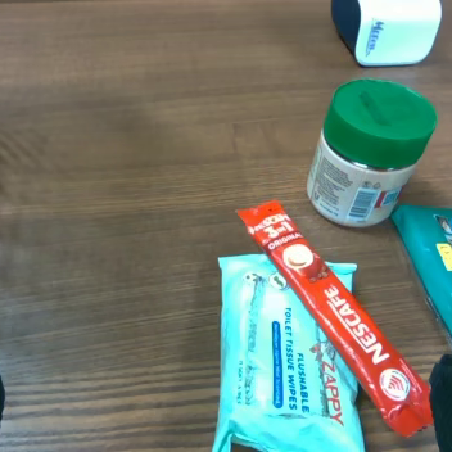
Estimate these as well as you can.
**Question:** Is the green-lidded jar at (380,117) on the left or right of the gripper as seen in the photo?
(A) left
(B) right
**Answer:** B

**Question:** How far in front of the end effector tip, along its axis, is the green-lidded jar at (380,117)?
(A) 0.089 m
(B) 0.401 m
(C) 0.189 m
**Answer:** C

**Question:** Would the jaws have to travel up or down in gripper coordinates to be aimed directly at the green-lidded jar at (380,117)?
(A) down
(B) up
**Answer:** B

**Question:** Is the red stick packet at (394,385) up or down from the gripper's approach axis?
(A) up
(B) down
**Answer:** B

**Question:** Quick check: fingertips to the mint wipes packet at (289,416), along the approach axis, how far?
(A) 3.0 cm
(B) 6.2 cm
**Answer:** B

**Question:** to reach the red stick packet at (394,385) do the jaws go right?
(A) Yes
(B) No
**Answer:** A

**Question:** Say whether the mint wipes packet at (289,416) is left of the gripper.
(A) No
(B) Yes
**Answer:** A

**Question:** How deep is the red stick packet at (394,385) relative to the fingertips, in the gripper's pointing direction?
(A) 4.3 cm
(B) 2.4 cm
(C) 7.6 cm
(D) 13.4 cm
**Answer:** C

